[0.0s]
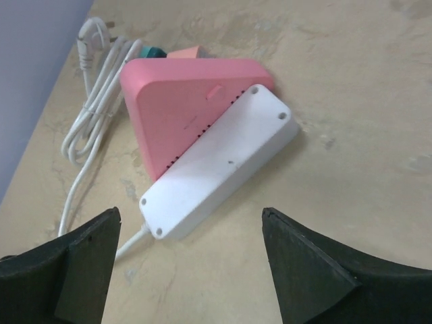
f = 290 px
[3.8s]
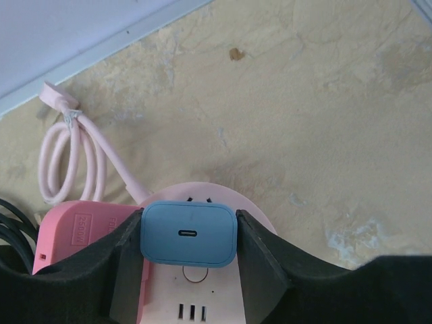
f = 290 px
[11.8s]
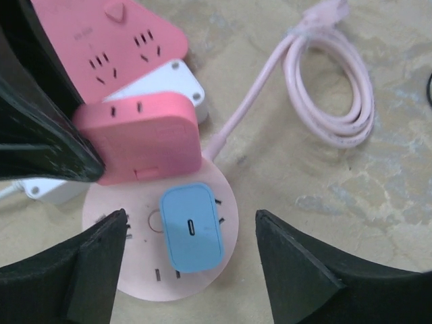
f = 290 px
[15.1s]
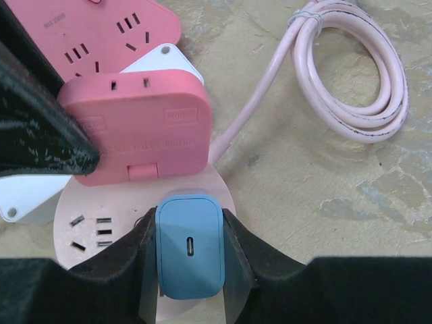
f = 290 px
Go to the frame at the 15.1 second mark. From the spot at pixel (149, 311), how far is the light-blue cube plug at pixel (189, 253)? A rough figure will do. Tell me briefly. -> approx 26 mm
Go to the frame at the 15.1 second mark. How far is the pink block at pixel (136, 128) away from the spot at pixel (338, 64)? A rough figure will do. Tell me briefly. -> roughly 171 mm
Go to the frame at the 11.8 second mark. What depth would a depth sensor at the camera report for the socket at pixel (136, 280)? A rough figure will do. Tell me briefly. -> Roughly 178 mm from the viewpoint.
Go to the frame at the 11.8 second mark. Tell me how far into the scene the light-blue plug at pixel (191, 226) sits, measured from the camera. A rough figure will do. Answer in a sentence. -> The depth is 142 mm.
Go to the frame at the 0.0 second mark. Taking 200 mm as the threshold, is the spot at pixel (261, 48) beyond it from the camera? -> yes
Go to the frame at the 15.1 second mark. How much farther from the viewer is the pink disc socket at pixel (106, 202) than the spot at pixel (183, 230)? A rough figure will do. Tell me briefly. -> Close to 36 mm.
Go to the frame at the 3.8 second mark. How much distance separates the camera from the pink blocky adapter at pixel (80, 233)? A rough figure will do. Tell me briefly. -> Around 126 mm.
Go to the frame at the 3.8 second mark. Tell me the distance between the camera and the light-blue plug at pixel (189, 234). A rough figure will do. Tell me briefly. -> 123 mm.
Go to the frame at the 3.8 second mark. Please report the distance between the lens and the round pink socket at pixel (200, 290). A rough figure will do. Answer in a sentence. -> That's 155 mm.
